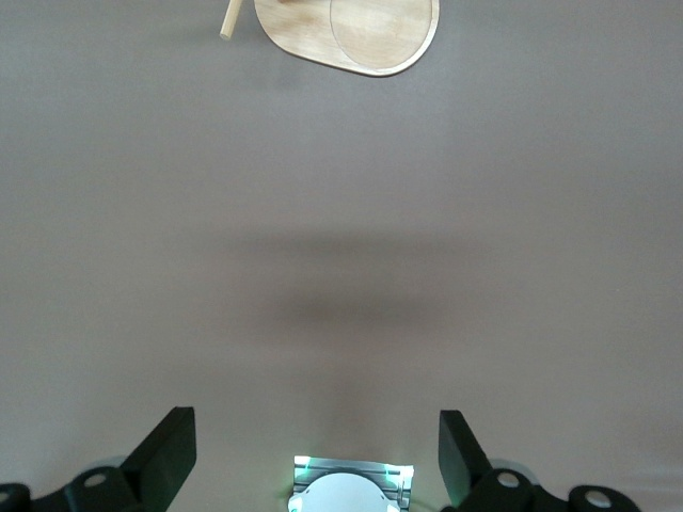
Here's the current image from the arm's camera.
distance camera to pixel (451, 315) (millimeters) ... 592
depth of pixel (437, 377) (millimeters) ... 623
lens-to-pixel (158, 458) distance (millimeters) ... 120
